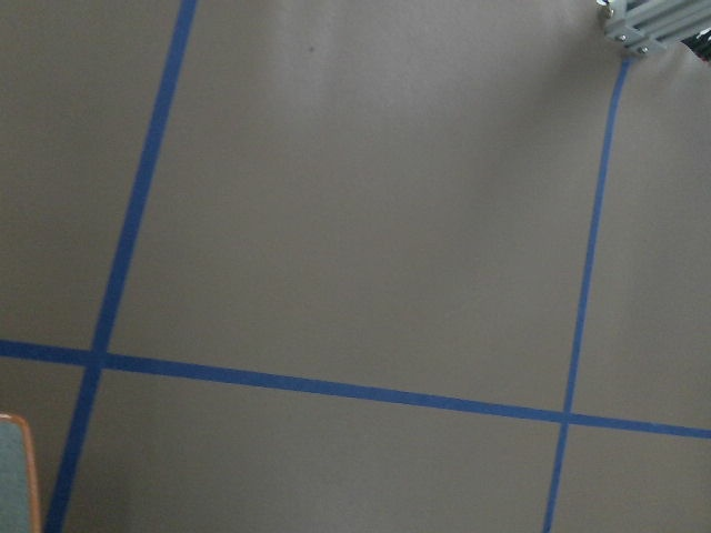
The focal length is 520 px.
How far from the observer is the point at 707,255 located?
563mm

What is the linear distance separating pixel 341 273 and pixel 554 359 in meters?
0.23

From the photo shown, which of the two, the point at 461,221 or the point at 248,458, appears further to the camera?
the point at 461,221

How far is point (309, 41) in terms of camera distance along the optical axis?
38.3 cm

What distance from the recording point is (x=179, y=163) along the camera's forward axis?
1.134 ft

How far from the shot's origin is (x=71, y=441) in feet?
1.05

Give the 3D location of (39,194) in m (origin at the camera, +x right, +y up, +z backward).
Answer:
(-0.193, 0.045, -0.313)

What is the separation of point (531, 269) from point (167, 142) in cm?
32.0

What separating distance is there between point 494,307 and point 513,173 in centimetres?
12.0

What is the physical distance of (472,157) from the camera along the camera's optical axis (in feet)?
1.45

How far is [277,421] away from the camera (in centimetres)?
37.1

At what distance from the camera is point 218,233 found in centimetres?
35.6

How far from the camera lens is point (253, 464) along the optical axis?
1.195ft

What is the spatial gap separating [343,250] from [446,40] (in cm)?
20.0

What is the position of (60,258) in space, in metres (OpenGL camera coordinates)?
(-0.182, 0.007, -0.318)

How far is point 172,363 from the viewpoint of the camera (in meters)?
0.34

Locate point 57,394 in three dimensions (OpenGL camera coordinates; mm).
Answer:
(-183, -78, -316)

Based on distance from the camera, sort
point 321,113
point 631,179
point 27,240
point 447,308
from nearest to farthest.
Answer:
point 27,240 < point 321,113 < point 447,308 < point 631,179

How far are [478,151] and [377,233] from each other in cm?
12.1

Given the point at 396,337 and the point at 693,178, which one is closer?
the point at 396,337

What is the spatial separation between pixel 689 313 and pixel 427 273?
329 millimetres

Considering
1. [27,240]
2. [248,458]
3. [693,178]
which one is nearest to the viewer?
[27,240]

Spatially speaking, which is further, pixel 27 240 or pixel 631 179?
pixel 631 179
